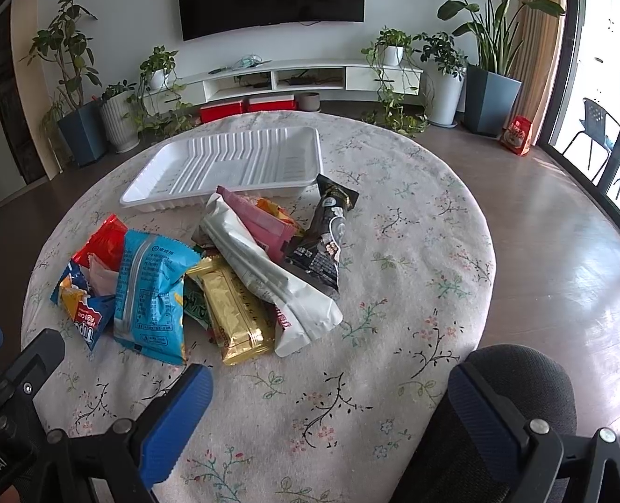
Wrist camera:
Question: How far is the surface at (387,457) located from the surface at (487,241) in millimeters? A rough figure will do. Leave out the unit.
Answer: 245

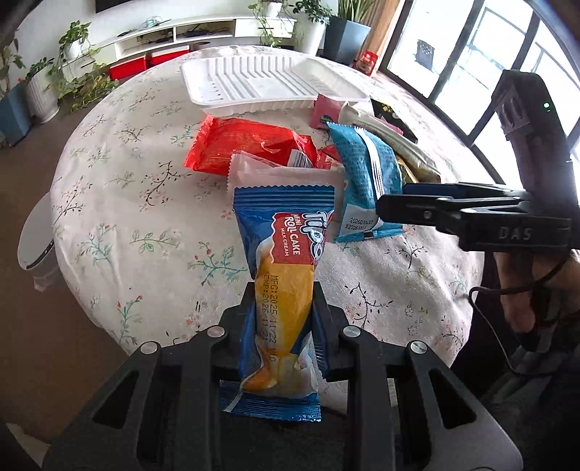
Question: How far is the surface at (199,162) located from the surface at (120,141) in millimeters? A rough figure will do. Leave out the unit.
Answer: 154

